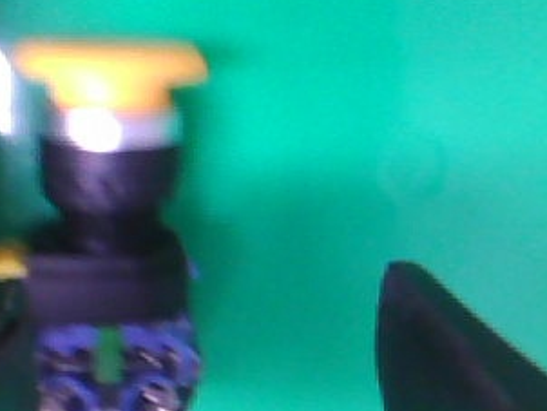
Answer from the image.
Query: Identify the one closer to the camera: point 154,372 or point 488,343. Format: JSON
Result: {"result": "point 488,343"}
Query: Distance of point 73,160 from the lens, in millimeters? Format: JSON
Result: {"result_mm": 135}
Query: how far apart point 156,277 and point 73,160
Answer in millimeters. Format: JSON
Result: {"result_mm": 22}
